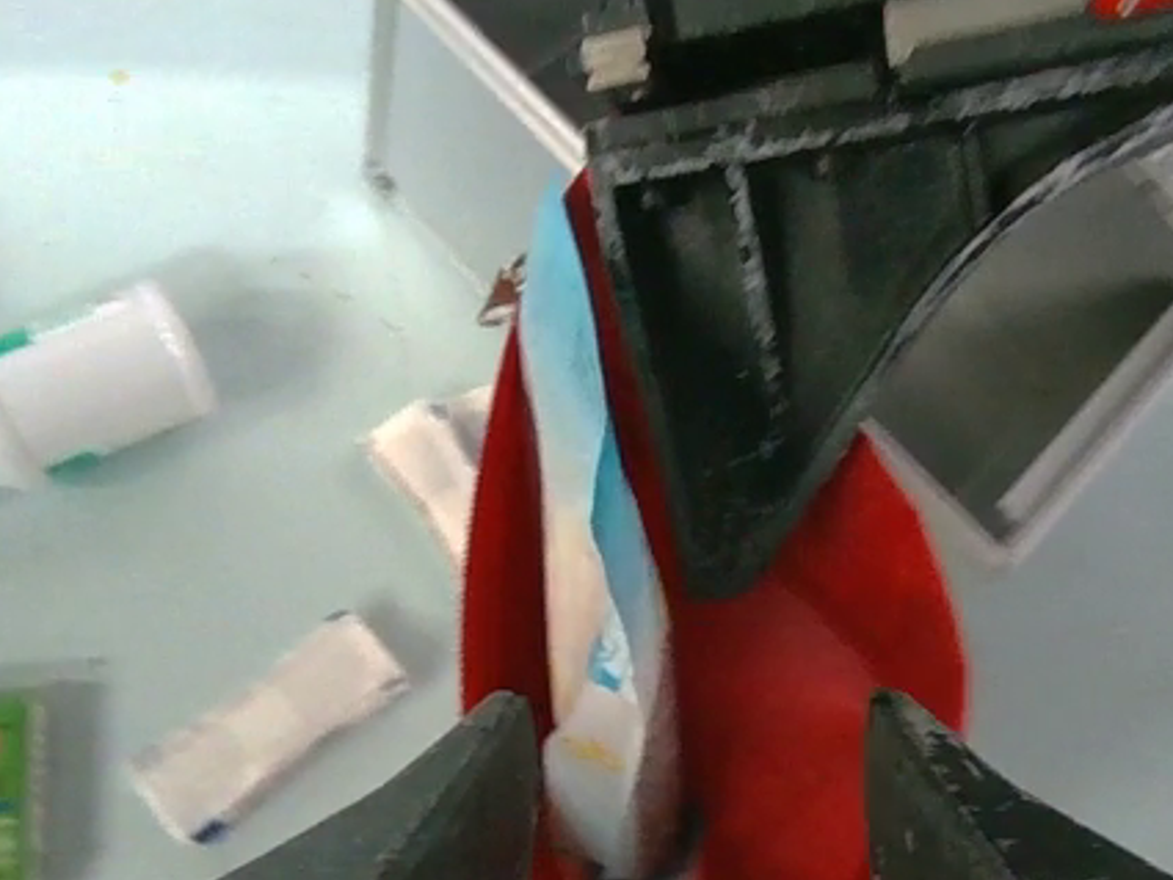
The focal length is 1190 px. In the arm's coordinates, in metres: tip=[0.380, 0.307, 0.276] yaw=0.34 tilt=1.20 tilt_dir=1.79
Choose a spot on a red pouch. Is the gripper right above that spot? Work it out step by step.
Red pouch: at (834, 633)
Going straight down, the gripper lands at: (587, 783)
Gap right in the picture ≈ 0.045 m
Gap up in the picture ≈ 0.029 m
Picture right, in the arm's axes = (cos(yaw), sin(yaw)) = (cos(0.34), sin(0.34)) = (0.943, 0.333)
Picture up, in the arm's axes = (-sin(yaw), cos(yaw)) = (-0.333, 0.943)
Move = gap right × picture right + gap up × picture up = 0.045 × (0.943, 0.333) + 0.029 × (-0.333, 0.943) = (0.033, 0.042) m
New position = tip + move = (0.380, 0.307) + (0.033, 0.042) = (0.413, 0.349) m
Distance to move = √(0.033² + 0.042²) = 0.053 m
Lined up (within 0.02 m)? 0.053 ≥ 0.02, so no
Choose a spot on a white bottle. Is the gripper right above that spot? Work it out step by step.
White bottle: at (53, 395)
Going straight down, the gripper lands at: (587, 783)
Gap right in the picture ≈ -0.134 m
Gap up in the picture ≈ 0.126 m
Picture right, in the arm's axes = (cos(yaw), sin(yaw)) = (cos(0.34), sin(0.34)) = (0.943, 0.333)
Picture up, in the arm's axes = (-sin(yaw), cos(yaw)) = (-0.333, 0.943)
Move = gap right × picture right + gap up × picture up = -0.134 × (0.943, 0.333) + 0.126 × (-0.333, 0.943) = (-0.168, 0.074) m
New position = tip + move = (0.380, 0.307) + (-0.168, 0.074) = (0.212, 0.381) m
Distance to move = √((-0.168)² + 0.074²) = 0.184 m
Lined up (within 0.02 m)? 0.184 ≥ 0.02, so no
